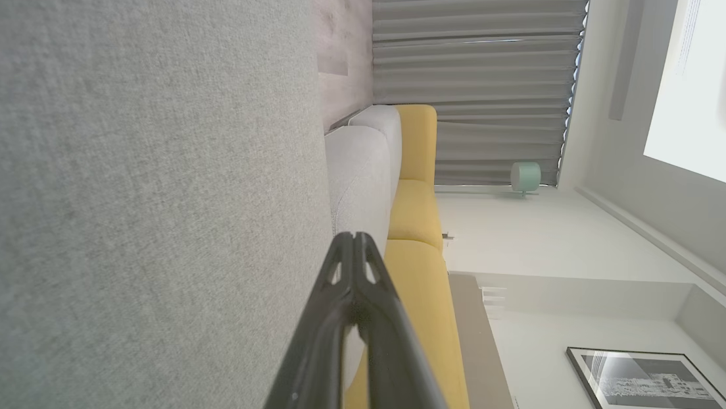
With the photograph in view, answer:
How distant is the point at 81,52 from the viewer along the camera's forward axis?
10.1cm

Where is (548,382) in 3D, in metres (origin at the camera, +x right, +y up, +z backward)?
(0.915, -0.878, -1.561)

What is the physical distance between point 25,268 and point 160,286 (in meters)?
0.052

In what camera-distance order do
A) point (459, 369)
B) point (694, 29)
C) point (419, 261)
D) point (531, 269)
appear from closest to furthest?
point (459, 369), point (419, 261), point (531, 269), point (694, 29)

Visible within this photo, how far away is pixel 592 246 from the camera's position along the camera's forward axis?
2332mm

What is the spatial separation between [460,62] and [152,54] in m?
3.679

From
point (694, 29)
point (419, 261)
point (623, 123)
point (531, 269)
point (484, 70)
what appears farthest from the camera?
point (484, 70)

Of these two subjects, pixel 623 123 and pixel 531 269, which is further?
pixel 623 123

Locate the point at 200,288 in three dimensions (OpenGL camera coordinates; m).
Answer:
(-0.082, -0.043, -0.157)

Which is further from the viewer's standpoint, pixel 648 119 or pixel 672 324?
pixel 648 119

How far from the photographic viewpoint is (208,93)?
163 mm

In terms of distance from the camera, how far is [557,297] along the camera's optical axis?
200.4cm

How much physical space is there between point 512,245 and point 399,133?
3.780 feet

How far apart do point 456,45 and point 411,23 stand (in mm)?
500

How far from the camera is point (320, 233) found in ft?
1.156

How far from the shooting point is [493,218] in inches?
112.19

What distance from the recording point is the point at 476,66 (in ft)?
10.985

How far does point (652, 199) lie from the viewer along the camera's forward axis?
252.9 cm

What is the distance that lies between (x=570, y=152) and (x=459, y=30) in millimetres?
1686

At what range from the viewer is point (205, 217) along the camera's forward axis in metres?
0.161

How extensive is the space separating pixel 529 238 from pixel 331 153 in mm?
2058

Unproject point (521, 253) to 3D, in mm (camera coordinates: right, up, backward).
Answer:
(1097, -341, -2258)
